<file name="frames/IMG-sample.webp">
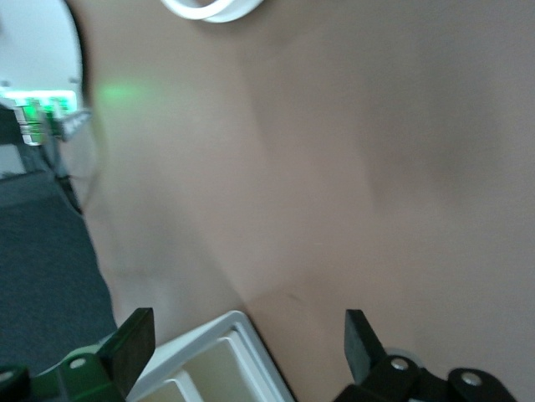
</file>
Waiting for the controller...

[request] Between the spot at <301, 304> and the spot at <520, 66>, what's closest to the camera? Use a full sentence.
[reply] Looking at the spot at <301, 304> and the spot at <520, 66>, what sits nearer the lens is the spot at <520, 66>.
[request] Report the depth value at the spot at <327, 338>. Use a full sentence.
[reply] The camera depth at the spot at <327, 338> is 28.7 centimeters.
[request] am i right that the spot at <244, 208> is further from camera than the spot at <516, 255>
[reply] Yes.
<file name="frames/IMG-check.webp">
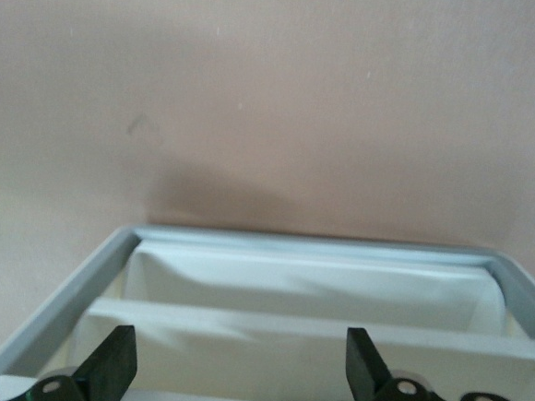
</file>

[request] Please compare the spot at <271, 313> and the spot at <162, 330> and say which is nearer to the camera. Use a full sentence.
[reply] Of the spot at <271, 313> and the spot at <162, 330>, the camera is closer to the spot at <162, 330>.
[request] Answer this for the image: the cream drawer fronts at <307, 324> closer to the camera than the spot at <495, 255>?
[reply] Yes.
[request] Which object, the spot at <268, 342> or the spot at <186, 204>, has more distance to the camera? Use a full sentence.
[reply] Of the spot at <268, 342> and the spot at <186, 204>, the one sitting further away is the spot at <186, 204>.
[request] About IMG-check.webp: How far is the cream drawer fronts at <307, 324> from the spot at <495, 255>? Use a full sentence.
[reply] The actual distance between the cream drawer fronts at <307, 324> and the spot at <495, 255> is close to 15.0 centimeters.
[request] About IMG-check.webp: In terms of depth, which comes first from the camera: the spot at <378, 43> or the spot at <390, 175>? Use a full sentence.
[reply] Measured from the camera, the closer of the spot at <378, 43> and the spot at <390, 175> is the spot at <378, 43>.
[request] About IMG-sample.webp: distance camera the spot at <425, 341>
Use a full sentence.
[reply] The camera sees the spot at <425, 341> at a depth of 22.5 centimeters.
